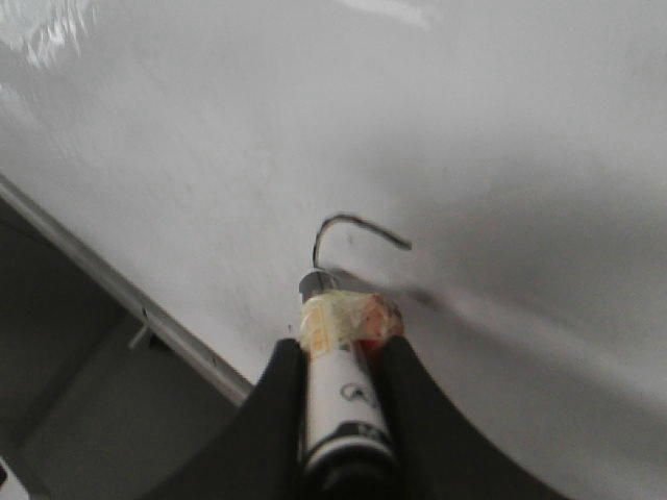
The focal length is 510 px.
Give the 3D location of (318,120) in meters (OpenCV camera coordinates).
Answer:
(-0.007, -0.042, 0.182)

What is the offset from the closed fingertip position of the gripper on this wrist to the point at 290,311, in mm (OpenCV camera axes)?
(-22, 1, 110)

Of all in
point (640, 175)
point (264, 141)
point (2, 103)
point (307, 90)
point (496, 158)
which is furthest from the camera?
point (2, 103)

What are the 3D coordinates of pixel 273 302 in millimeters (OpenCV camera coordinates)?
(-29, 29, 233)

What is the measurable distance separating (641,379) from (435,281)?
6.5cm

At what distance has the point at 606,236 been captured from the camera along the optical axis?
0.140 metres

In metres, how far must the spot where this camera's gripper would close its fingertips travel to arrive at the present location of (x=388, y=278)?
0.073

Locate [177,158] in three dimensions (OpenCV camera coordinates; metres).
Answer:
(-0.074, -0.037, 0.238)

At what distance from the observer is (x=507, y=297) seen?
16.2cm

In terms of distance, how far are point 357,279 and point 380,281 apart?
10mm

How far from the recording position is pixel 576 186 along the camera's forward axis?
14.1 cm

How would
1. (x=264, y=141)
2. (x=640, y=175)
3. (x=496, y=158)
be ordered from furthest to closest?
(x=264, y=141)
(x=496, y=158)
(x=640, y=175)

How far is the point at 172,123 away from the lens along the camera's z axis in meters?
0.231

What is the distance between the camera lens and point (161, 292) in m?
0.293

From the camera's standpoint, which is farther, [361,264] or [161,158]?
[161,158]

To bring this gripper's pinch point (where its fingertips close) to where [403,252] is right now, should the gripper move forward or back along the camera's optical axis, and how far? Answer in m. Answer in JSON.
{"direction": "forward", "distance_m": 0.061}

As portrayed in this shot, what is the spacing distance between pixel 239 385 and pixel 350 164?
14.7 cm

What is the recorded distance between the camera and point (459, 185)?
6.34 inches

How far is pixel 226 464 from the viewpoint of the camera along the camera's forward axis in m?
0.069

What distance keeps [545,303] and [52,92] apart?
11.16 inches

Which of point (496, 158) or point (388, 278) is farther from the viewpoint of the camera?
point (388, 278)

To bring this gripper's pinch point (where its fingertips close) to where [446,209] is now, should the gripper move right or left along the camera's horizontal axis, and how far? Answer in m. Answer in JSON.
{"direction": "right", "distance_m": 0.035}

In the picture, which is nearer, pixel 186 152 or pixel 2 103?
pixel 186 152

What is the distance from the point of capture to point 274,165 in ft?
0.659

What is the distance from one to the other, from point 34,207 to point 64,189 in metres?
0.056

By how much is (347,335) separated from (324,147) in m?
0.095

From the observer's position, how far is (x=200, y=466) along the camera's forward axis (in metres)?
0.068
